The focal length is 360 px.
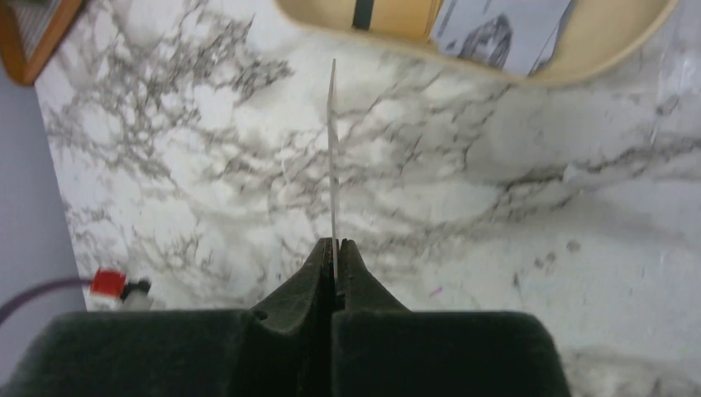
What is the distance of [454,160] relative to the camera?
205 millimetres

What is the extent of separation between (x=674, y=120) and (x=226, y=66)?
293mm

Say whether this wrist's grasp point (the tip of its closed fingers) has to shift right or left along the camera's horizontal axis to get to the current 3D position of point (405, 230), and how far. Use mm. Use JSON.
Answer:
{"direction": "right", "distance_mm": 40}

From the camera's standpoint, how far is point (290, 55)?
0.839 feet

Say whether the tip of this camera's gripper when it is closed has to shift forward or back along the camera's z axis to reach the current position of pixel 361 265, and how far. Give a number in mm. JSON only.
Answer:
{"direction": "back", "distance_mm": 40}

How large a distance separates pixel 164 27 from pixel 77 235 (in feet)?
1.439

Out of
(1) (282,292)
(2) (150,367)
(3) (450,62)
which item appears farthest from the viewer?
(3) (450,62)

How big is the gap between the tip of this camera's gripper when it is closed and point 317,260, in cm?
3.6

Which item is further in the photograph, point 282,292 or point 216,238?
point 216,238

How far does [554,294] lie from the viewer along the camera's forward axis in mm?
189

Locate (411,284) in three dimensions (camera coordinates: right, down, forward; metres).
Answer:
(0.039, 0.055, 0.238)

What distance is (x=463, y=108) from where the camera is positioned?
195mm

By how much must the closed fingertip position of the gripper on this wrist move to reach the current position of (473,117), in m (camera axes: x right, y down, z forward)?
(0.071, -0.064, 0.044)

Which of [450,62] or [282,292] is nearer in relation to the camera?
[282,292]

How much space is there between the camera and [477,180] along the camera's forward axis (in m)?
0.199

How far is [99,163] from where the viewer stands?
0.479m

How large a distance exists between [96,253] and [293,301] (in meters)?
0.616

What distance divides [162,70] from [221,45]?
9.7 centimetres

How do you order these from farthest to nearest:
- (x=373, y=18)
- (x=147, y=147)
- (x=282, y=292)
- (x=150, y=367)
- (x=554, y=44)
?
(x=147, y=147), (x=373, y=18), (x=554, y=44), (x=282, y=292), (x=150, y=367)

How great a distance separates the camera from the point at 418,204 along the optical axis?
0.223m

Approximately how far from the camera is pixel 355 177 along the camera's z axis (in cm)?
24.6

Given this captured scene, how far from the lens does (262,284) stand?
33.0 cm

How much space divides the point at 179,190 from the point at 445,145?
0.293 m

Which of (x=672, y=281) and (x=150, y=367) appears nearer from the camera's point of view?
(x=150, y=367)

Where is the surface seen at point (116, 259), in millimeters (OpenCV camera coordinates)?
(-340, 84, 513)

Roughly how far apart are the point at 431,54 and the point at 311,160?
0.117m

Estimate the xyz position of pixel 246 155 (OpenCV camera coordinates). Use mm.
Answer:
(-90, -39, 304)
